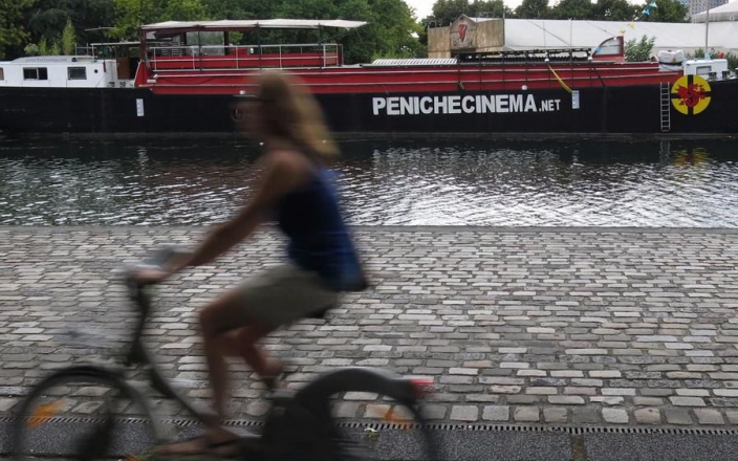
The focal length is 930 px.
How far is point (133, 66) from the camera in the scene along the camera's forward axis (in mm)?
36349

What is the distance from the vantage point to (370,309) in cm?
708

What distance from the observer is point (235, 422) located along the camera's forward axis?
3.98m

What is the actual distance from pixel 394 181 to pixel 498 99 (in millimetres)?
14531

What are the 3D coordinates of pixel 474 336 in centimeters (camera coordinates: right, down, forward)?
(72, 72, 637)

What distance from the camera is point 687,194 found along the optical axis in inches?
670

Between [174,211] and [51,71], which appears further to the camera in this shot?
[51,71]

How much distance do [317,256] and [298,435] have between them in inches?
27.7

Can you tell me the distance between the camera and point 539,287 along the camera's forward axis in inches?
305

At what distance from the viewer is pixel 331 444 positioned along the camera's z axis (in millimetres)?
3630

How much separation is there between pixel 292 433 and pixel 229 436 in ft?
0.91

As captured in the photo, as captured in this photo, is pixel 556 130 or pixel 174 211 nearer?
pixel 174 211

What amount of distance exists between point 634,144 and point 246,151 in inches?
481

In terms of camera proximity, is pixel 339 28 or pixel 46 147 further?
pixel 339 28

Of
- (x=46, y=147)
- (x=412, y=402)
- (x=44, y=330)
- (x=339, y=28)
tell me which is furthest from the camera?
(x=339, y=28)

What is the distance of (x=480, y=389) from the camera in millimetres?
5325

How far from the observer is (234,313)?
360 cm

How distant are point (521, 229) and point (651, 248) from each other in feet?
5.47

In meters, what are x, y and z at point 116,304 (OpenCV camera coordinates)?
(-2.01, 0.59, 7.48)

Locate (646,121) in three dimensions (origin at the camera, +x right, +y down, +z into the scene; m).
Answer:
(9.67, -3.82, 32.43)

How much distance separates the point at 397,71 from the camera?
33966 millimetres

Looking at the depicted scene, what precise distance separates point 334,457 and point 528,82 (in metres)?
30.8

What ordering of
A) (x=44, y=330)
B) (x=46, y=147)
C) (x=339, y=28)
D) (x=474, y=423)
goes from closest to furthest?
(x=474, y=423) < (x=44, y=330) < (x=46, y=147) < (x=339, y=28)
